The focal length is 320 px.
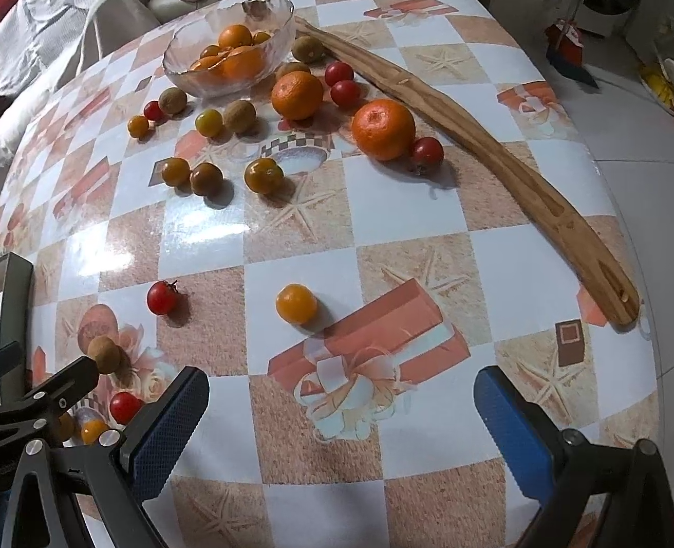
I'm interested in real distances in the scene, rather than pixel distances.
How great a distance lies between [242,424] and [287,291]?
0.259 feet

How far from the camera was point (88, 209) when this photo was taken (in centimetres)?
22.3

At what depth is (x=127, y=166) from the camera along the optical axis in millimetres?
229

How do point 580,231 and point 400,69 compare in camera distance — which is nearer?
point 580,231

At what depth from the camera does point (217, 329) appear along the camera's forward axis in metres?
0.172

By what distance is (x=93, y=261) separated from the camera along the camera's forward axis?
20.4cm

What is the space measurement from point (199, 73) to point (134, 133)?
9.6 centimetres

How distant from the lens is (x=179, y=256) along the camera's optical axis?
0.191m

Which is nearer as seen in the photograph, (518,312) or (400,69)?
(518,312)

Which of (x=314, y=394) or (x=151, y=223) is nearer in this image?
(x=314, y=394)

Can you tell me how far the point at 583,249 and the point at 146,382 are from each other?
28.1 cm

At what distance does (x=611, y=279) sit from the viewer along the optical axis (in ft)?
0.444

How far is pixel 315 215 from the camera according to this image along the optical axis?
186 mm

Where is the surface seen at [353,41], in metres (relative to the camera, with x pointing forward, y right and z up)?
(0.238, 0.015, 0.217)

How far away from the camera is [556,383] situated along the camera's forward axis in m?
0.136

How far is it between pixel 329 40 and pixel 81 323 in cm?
31.9

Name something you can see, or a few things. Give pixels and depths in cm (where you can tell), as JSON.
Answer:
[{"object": "red tomato", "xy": [162, 297], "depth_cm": 16.8}, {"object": "glass bowl", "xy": [184, 70]}, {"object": "yellow tomato", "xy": [297, 304], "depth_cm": 15.4}]

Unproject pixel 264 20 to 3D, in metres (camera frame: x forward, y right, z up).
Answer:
(0.231, -0.072, 0.250)
